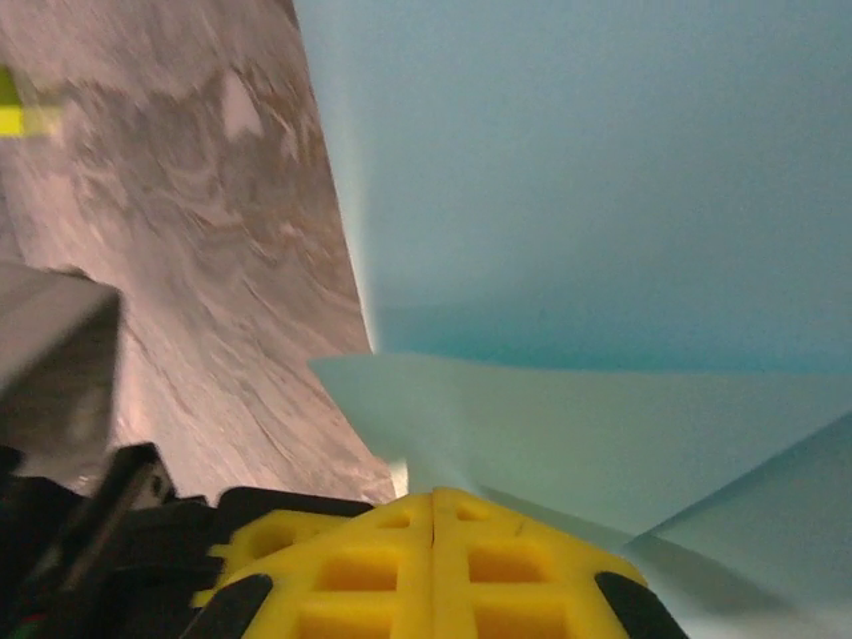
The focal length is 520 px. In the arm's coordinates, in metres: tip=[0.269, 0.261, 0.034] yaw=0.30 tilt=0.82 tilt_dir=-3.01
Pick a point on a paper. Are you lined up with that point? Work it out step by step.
Paper: at (599, 200)
Spot straight below the gripper: (506, 468)
Error right in the image ≈ 0.017 m
Error up in the image ≈ 0.054 m
Image right, in the arm's axes = (cos(yaw), sin(yaw)) = (cos(0.30), sin(0.30)) = (0.955, 0.296)
Image up, in the arm's axes = (-sin(yaw), cos(yaw)) = (-0.296, 0.955)
Move = error right × image right + error up × image up = 0.017 × (0.955, 0.296) + 0.054 × (-0.296, 0.955) = (0.000, 0.057) m
Target = tip + move = (0.269, 0.261) + (0.000, 0.057) = (0.269, 0.318) m
Length of the move = √(0.000² + 0.057²) = 0.057 m
Lined up (within 0.02 m)? 0.057 ≥ 0.02, so no
